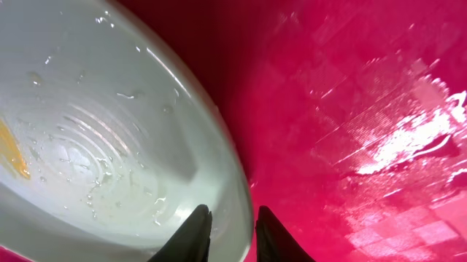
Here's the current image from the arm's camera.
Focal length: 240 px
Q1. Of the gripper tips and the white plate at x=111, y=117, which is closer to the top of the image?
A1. the white plate at x=111, y=117

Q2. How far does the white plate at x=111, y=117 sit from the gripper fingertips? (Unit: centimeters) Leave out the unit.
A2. 6.3

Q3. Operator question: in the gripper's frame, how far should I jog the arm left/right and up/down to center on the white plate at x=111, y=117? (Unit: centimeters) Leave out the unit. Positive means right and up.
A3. -4.8, 3.6

